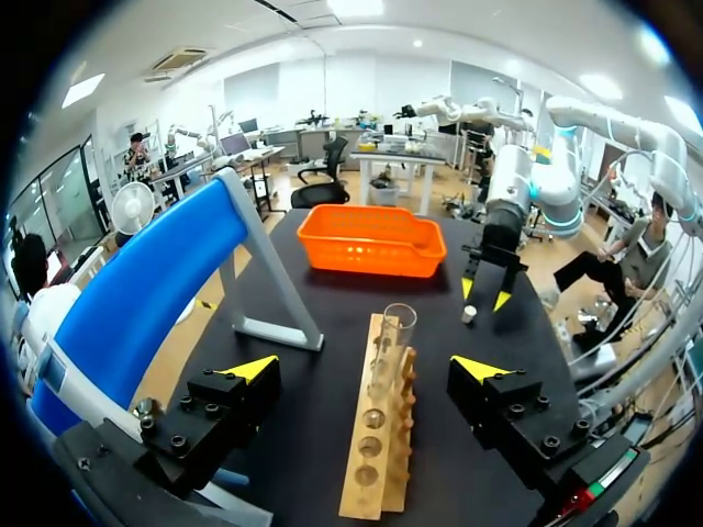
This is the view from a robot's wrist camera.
Let me know the depth of pixel (268, 323). Answer: That's 0.38 meters.
pixel (247, 258) vs pixel (486, 359), which is further away Answer: The farther one is pixel (247, 258).
what's the real distance pixel (247, 258) to pixel (486, 359) Answer: Around 1.89 meters.
Quick one: depth of pixel (257, 100)? Answer: It's 3.93 meters away.
Camera distance of pixel (542, 277)? Answer: I'd estimate 1.65 meters.
Pixel (430, 105) and pixel (481, 316): which of them is farther from the lens? Answer: It's pixel (430, 105).
